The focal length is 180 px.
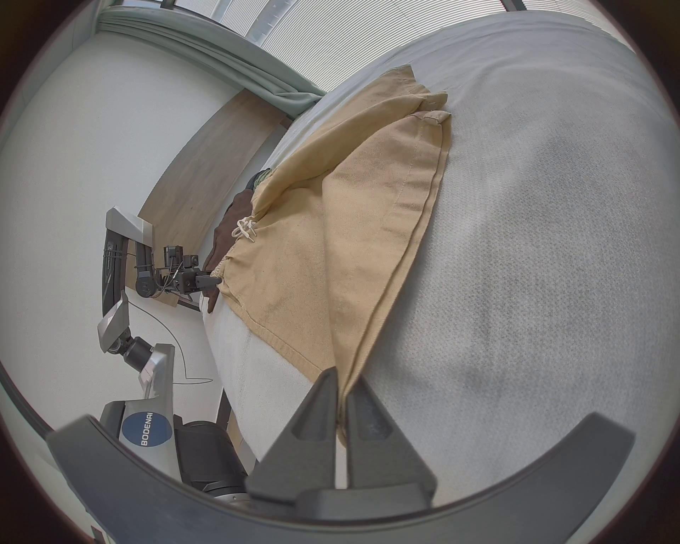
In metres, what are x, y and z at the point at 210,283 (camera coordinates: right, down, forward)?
(-0.296, 0.025, 0.369)

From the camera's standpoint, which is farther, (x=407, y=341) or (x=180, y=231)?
(x=180, y=231)

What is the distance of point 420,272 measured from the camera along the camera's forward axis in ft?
0.319

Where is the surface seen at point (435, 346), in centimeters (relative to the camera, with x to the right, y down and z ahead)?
(4.5, 3.5, 7.7)

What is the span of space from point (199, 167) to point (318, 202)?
1081mm

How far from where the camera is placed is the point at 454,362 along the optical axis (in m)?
0.068

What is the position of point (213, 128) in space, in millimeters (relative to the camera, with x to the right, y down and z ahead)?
(-772, -884, 797)

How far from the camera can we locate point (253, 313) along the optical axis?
0.225 metres

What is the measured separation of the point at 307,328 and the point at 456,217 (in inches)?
5.28

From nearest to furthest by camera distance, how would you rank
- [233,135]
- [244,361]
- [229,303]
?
[244,361] → [229,303] → [233,135]

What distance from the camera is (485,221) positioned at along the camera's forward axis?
0.259ft

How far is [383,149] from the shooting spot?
0.418 feet

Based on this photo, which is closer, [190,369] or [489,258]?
[489,258]

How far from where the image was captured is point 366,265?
103mm

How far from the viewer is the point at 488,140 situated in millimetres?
89

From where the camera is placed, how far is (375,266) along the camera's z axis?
0.100 m

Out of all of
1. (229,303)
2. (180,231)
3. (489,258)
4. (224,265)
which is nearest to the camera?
(489,258)

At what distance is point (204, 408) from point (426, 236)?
4.872 feet

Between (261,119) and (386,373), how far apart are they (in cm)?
153.7

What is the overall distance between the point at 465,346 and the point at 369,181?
0.124 meters

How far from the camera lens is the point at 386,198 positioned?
0.387ft

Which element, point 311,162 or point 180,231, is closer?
point 311,162

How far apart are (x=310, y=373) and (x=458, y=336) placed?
0.104 meters
